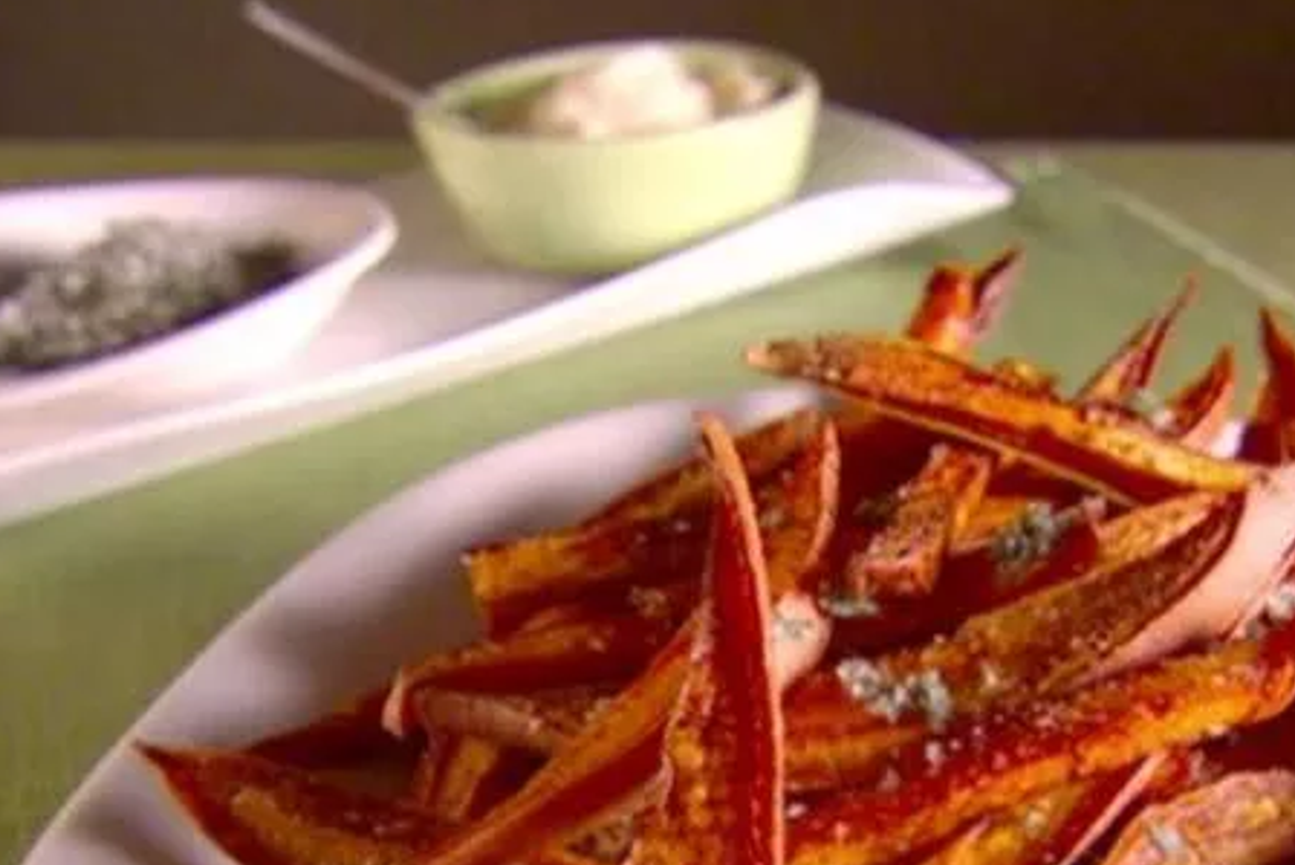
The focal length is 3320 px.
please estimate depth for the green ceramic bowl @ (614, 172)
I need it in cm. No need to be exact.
72
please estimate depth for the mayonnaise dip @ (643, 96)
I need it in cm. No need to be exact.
75
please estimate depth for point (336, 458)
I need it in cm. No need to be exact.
66
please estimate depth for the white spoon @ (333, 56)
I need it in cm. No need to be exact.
81
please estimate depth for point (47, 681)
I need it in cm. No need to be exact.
58
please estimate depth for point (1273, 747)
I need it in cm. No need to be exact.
48
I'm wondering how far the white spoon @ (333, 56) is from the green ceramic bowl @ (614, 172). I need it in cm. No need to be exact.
12
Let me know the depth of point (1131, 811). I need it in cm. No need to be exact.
46
